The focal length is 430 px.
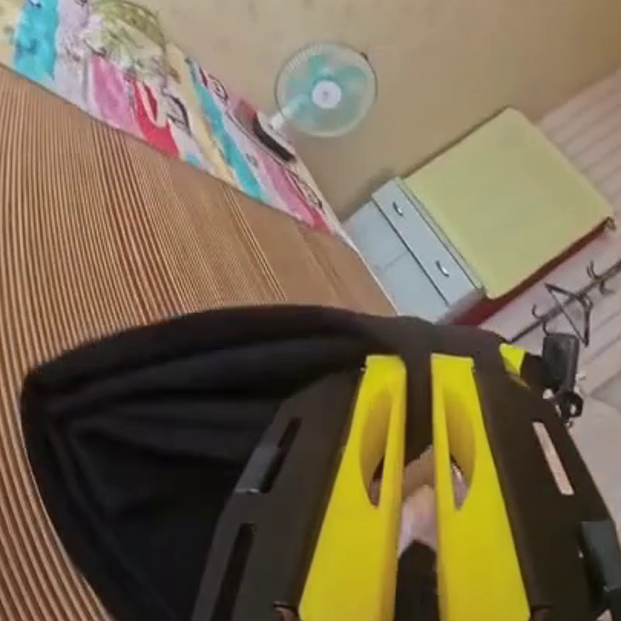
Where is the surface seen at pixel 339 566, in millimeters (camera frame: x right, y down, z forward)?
(3, 43, 65)

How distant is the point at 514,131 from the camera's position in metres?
2.219

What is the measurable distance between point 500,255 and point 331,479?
228.9 centimetres

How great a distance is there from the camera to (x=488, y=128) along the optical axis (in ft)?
7.536

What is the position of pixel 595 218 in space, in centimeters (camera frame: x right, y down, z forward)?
(145.5, -53.4, 191.2)

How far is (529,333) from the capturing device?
2.203m

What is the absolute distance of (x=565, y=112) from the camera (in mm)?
2379

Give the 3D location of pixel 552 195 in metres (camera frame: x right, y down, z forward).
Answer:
(1.263, -0.663, 2.045)

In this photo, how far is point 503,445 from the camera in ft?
0.268

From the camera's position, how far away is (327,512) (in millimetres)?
75

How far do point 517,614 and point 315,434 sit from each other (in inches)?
2.18

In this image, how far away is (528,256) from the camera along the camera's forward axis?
6.745ft

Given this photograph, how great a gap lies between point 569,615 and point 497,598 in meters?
0.012

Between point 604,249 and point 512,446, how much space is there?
8.674ft

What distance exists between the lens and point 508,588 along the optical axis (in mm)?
55

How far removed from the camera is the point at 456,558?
62 millimetres
